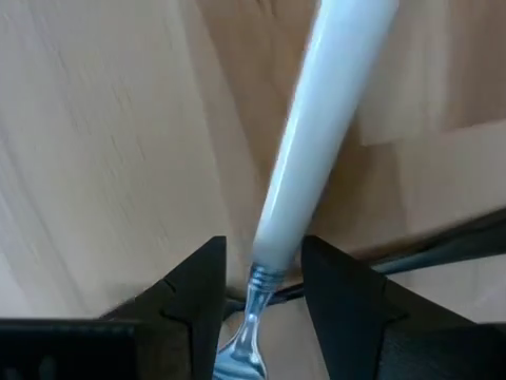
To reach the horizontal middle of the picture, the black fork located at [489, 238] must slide left.
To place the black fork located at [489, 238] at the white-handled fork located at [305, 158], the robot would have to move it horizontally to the left in the image.
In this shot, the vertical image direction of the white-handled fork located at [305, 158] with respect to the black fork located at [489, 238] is up.
